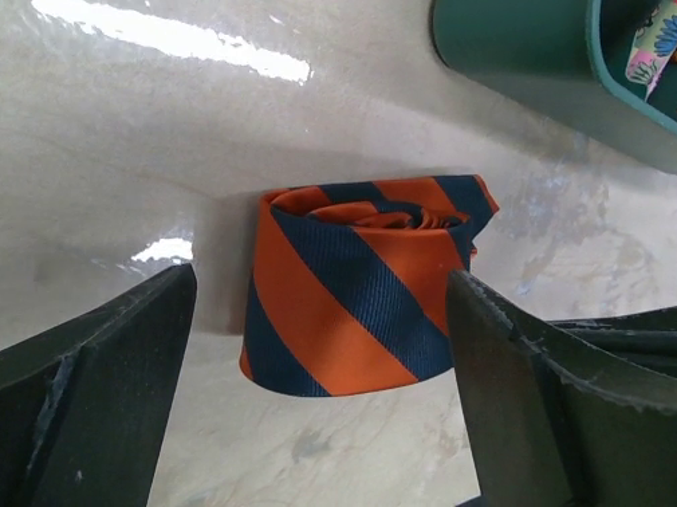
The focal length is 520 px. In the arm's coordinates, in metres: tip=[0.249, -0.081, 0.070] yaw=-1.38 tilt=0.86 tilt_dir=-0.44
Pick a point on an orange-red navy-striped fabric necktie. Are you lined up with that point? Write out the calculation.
Orange-red navy-striped fabric necktie: at (354, 258)
Spot straight below the gripper: (268, 249)
Gap right in the image ≈ 0.021 m
Gap up in the image ≈ -0.002 m
Image right, in the arm's axes = (cos(yaw), sin(yaw)) = (cos(-1.38), sin(-1.38)) = (0.190, -0.982)
Image up, in the arm's axes = (-sin(yaw), cos(yaw)) = (0.982, 0.190)
Move = gap right × image right + gap up × image up = 0.021 × (0.190, -0.982) + (-0.002) × (0.982, 0.190) = (0.002, -0.021) m
New position = tip + move = (0.249, -0.081) + (0.002, -0.021) = (0.251, -0.102) m
Distance to move = √(0.002² + (-0.021)²) = 0.021 m
Lined up (within 0.02 m)? 0.021 ≥ 0.02, so no
